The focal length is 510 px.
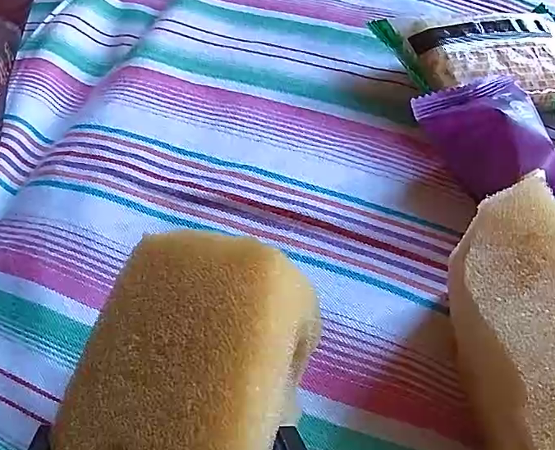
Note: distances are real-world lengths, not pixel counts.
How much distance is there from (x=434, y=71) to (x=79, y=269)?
156 millimetres

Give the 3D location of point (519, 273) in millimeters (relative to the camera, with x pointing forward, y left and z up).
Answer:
(102, -54, -8)

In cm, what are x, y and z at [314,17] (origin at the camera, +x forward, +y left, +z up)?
(24.3, -2.3, 10.6)

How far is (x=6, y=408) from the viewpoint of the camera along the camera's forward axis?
130mm

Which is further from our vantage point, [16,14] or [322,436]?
[16,14]

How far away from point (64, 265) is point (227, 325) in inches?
3.44

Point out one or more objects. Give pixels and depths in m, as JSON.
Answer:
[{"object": "striped tablecloth", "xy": [250, 125], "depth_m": 0.198}, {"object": "yellow sponge", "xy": [176, 411], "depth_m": 0.089}]

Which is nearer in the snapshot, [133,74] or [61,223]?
[61,223]

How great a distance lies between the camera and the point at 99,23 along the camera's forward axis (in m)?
0.258

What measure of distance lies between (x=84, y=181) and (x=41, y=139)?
0.055m

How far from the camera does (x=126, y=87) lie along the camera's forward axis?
208mm

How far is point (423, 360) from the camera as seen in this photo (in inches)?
5.65

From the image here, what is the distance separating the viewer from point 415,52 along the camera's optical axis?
0.648 ft

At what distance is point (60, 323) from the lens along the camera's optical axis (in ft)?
0.481

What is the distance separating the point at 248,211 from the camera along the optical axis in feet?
0.569

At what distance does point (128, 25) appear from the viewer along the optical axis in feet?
0.850

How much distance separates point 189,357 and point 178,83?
14.9cm

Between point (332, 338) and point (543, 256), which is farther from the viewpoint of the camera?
point (332, 338)
